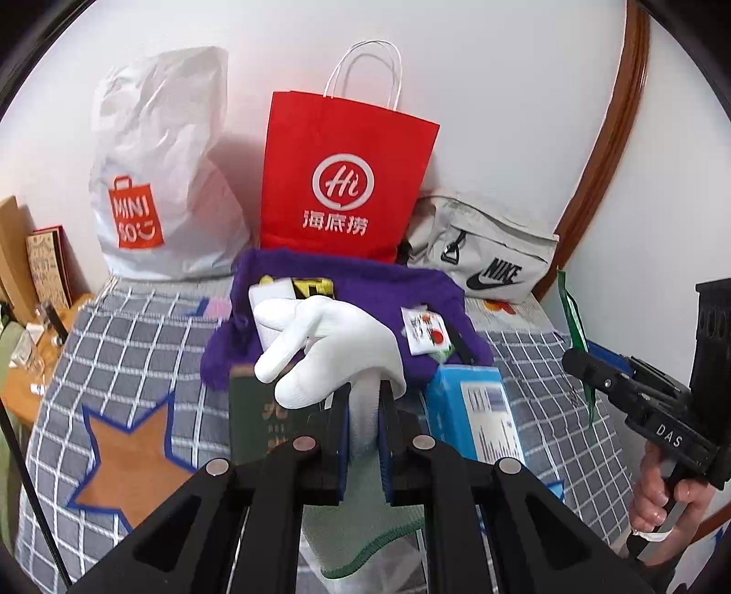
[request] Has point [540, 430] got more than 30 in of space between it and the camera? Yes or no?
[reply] No
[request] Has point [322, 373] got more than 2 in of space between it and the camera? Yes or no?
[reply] Yes
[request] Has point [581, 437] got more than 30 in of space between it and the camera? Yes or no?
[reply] No
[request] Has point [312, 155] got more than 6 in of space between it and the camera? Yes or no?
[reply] Yes
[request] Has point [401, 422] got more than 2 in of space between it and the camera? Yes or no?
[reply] Yes
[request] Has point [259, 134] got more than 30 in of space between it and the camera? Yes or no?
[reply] No
